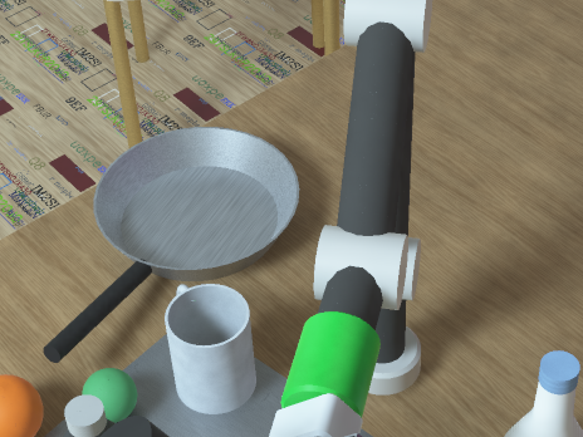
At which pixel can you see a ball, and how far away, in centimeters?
(113, 392), 137.1 centimeters

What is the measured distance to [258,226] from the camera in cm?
159.8

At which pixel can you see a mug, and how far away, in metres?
[216, 366], 1.356 metres

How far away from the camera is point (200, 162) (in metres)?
1.675

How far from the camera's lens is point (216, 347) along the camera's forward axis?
133.6 centimetres

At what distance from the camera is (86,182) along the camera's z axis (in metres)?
2.653

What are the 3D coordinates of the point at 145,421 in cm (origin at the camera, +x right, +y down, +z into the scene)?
(-9.1, 12.6, 84.5)

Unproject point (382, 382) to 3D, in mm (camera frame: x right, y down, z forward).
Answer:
(93, 168, 1399)

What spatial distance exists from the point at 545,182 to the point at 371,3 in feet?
1.888

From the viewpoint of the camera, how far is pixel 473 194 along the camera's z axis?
1626 mm

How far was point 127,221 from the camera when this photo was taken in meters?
1.613

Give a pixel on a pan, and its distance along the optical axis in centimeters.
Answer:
[186, 212], 161.9 centimeters

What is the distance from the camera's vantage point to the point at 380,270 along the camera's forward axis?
106.2 cm

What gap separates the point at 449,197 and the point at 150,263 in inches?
14.57

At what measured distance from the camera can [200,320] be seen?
142.8 cm

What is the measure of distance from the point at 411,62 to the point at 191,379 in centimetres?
42.8

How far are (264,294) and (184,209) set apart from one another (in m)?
0.168
